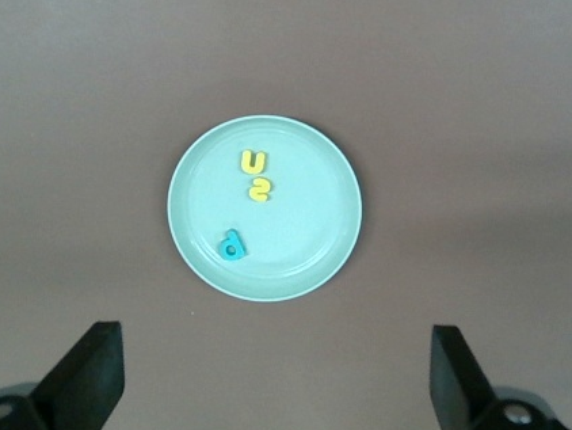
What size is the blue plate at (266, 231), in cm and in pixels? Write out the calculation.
Physical size ≈ 19.9 cm
Edges: (168, 208), (361, 208)
Size in pixels = 361 − 168 = 193 px
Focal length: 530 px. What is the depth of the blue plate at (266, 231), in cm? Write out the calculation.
Depth = focal length × physical size / size in pixels = 530 × 19.9 / 193 = 54.6 cm
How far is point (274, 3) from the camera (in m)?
0.525
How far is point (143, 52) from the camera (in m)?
0.535
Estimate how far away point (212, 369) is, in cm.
59.8
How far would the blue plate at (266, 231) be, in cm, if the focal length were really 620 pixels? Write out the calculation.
Depth = focal length × physical size / size in pixels = 620 × 19.9 / 193 = 63.9 cm
